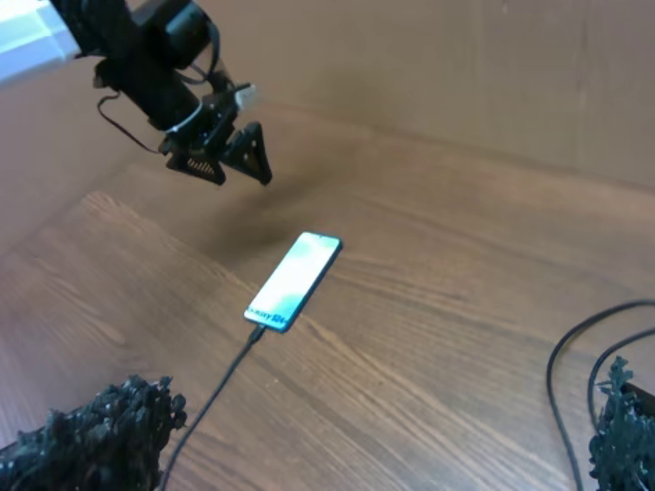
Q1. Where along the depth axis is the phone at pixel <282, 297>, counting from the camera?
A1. 60.5 centimetres

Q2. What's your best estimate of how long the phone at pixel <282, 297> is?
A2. 15.6 centimetres

